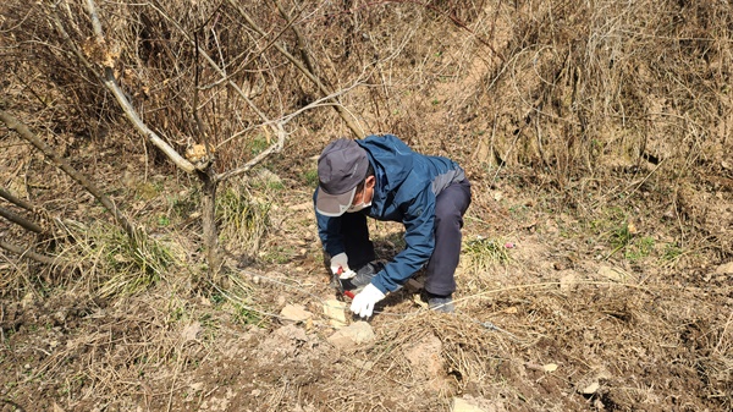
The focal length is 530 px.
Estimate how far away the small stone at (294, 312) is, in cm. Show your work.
Endpoints: (281, 309), (311, 317)
Actual size ≈ 16.5 cm
Size in the image = √((311 - 281)² + (317 - 309)²) = 31 px
Depth = focal length × actual size / size in the image = 530 × 16.5 / 31 = 282.1 cm
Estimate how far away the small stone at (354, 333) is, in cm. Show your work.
Endpoints: (329, 343), (372, 328)
Actual size ≈ 22.7 cm
Size in the image = √((372 - 329)² + (343 - 328)²) = 46 px
Depth = focal length × actual size / size in the image = 530 × 22.7 / 46 = 261.5 cm
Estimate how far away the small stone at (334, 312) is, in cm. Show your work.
Endpoints: (324, 301), (346, 324)
Actual size ≈ 17.2 cm
Size in the image = √((346 - 324)² + (324 - 301)²) = 32 px
Depth = focal length × actual size / size in the image = 530 × 17.2 / 32 = 284.9 cm
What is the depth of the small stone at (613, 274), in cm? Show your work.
Endpoints: (598, 269), (626, 279)
Actual size ≈ 18.5 cm
Size in the image = √((626 - 598)² + (279 - 269)²) = 30 px
Depth = focal length × actual size / size in the image = 530 × 18.5 / 30 = 326.8 cm
